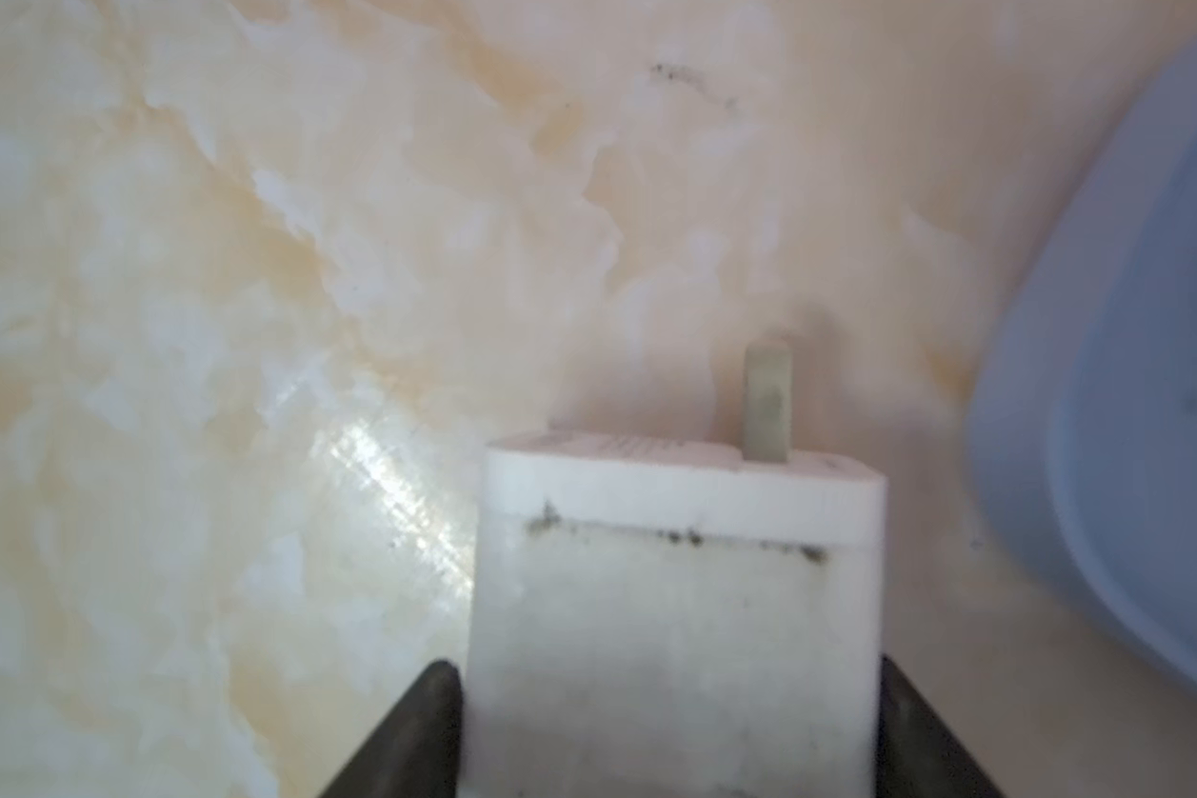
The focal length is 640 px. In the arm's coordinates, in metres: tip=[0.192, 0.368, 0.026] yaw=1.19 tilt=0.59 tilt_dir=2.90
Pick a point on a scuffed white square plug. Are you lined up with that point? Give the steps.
Scuffed white square plug: pixel (673, 651)
Where the gripper would land: (654, 698)
Offset right in the picture ≈ 0.005 m
Offset up in the picture ≈ 0.013 m
Picture right, in the arm's axes = (cos(yaw), sin(yaw)) = (cos(1.19), sin(1.19)) = (0.372, 0.928)
Picture up, in the arm's axes = (-sin(yaw), cos(yaw)) = (-0.928, 0.372)
Move = offset right × picture right + offset up × picture up = 0.005 × (0.372, 0.928) + 0.013 × (-0.928, 0.372) = (-0.010, 0.009) m
Target = tip + move = (0.192, 0.368) + (-0.010, 0.009) = (0.182, 0.377) m
Distance to move = √((-0.010)² + 0.009²) = 0.013 m
Lined up (within 0.02 m)? 0.013 < 0.02, so yes
